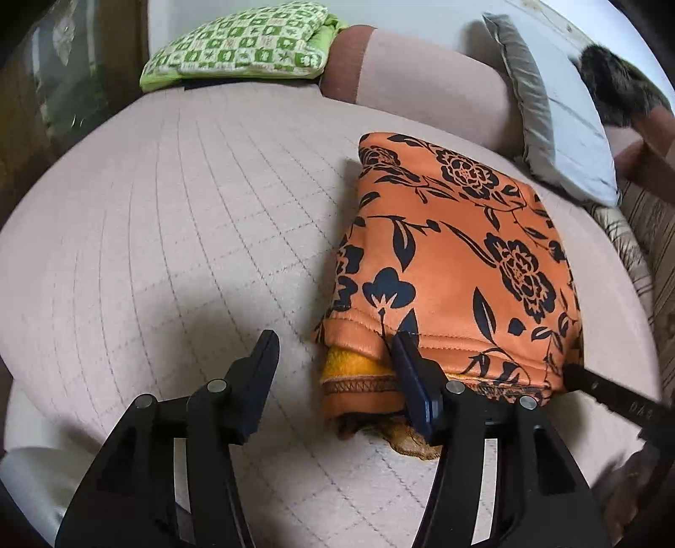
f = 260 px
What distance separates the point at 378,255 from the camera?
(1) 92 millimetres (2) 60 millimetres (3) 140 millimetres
(3)
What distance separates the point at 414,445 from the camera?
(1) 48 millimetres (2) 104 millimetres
(2)
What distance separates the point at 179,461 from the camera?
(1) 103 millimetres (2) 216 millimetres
(1)
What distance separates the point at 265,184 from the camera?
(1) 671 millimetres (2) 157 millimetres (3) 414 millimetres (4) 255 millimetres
(4)
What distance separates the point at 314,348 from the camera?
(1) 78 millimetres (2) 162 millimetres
(2)
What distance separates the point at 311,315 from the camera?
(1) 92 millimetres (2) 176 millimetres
(2)
